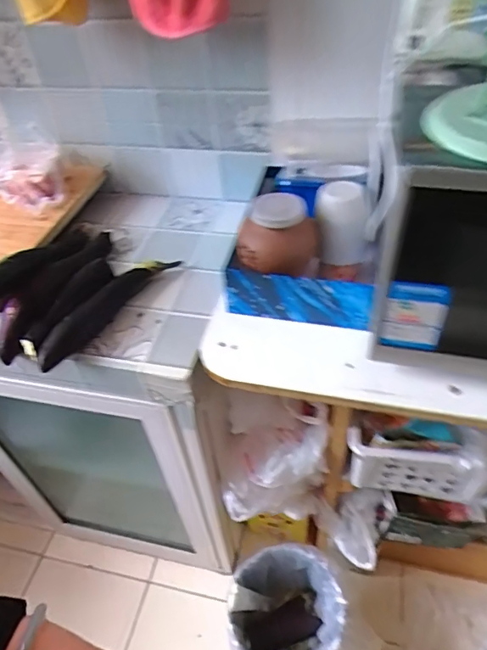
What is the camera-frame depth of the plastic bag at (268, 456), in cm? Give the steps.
Edge pixels: (240, 390), (240, 522)
Physical span across the line of sight ≈ 23.3 cm
Apparent span = 522 − 390 = 132 px
Focal length ≈ 480 px
Depth = focal length × physical span / apparent span = 480 × 23.3 / 132 = 84.7 cm
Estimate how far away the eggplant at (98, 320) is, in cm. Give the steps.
Edge pixels: (39, 368), (162, 261)
Physical span across the line of sight ≈ 23.0 cm
Apparent span = √((162 − 39)² + (368 − 261)²) = 163 px
Depth = focal length × physical span / apparent span = 480 × 23.0 / 163 = 67.7 cm
